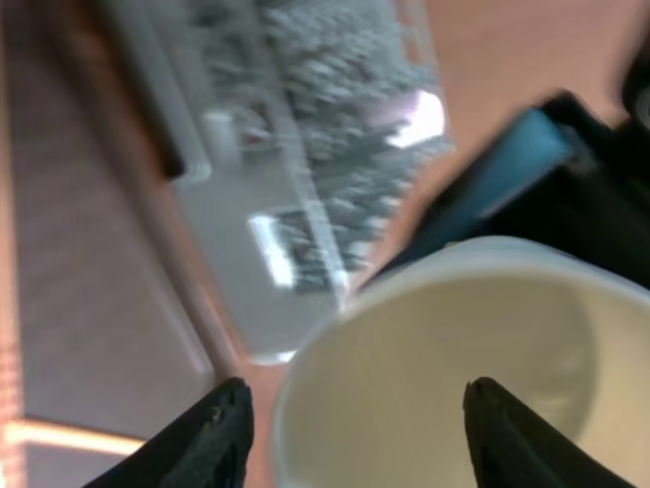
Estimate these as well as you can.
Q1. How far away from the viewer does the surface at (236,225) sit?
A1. Roughly 0.301 m.

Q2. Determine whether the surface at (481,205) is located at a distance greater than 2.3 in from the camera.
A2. Yes

